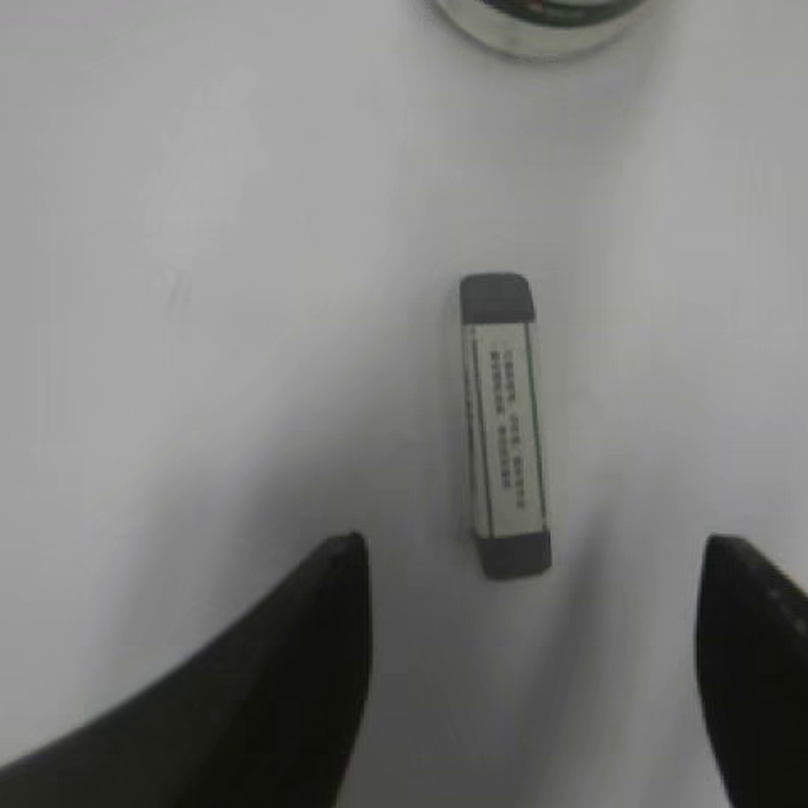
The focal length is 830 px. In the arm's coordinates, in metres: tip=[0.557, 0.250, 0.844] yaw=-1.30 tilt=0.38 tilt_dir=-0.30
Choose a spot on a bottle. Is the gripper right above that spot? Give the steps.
Bottle: at (532, 29)
Spot straight below the gripper: (471, 512)
Error right in the picture ~ 0.012 m
Error up in the picture ~ 0.099 m
Picture right, in the arm's axes = (cos(yaw), sin(yaw)) = (cos(-1.30), sin(-1.30)) = (0.267, -0.964)
Picture up, in the arm's axes = (-sin(yaw), cos(yaw)) = (0.964, 0.267)
Move = error right * picture right + error up * picture up = 0.012 * (0.267, -0.964) + 0.099 * (0.964, 0.267) = (0.099, 0.015) m
Goal = tip + move = (0.557, 0.250) + (0.099, 0.015) = (0.656, 0.265) m
Distance to move = sqrt(0.099**2 + 0.015**2) = 0.100 m
Lined up (within 0.02 m)? 0.100 >= 0.02, so no
